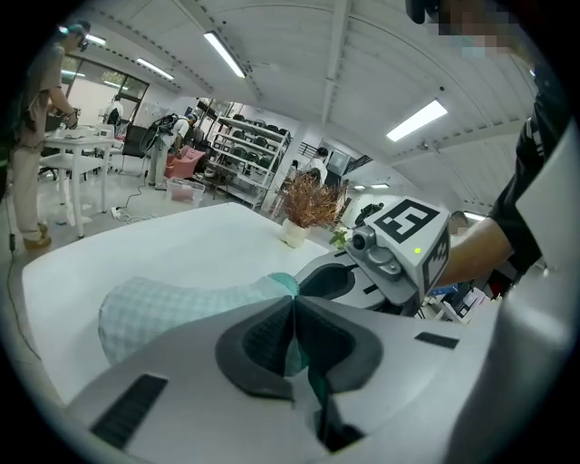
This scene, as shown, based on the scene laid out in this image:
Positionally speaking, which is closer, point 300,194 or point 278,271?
point 278,271

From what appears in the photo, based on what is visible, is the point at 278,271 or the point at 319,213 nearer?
the point at 278,271

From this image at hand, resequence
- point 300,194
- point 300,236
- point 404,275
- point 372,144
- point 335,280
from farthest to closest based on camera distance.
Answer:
point 372,144 → point 300,236 → point 300,194 → point 335,280 → point 404,275

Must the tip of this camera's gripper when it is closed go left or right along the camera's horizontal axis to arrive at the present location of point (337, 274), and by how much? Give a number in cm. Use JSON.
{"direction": "right", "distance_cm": 4.7}

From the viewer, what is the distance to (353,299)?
10.8 centimetres

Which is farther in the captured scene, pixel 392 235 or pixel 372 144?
pixel 372 144

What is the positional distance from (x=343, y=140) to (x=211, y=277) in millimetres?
3837

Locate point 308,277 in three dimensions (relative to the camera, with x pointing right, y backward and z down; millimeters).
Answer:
(20, -151, 54)

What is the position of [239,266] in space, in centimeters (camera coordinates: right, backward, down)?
(-10.8, -27.2, 7.6)

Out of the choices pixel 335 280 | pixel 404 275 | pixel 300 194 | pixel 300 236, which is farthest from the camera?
pixel 300 236

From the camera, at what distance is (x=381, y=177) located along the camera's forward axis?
4.381m

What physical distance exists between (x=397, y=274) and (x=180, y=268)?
0.296 m

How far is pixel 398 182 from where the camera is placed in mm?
3890

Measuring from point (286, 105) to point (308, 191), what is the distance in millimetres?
3917

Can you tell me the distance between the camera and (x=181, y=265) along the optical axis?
0.646 feet

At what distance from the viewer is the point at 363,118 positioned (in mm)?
2081

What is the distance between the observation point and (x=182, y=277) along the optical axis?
0.584 feet

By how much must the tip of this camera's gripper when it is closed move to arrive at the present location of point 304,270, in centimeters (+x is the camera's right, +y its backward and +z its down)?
(0.9, -5.4, -0.4)

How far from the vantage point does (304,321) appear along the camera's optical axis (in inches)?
3.47

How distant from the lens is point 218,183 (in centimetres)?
285.7

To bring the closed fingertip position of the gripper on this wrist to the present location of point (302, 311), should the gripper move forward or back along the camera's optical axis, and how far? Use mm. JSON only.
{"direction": "back", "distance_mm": 19}

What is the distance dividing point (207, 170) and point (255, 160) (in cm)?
128.6

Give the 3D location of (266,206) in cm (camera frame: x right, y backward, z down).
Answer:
(-63.7, -350.3, -64.4)

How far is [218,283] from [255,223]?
0.329 meters

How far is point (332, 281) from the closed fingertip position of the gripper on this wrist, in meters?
0.063

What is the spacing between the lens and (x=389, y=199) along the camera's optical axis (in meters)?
4.248

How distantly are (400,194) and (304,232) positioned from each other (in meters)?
5.057
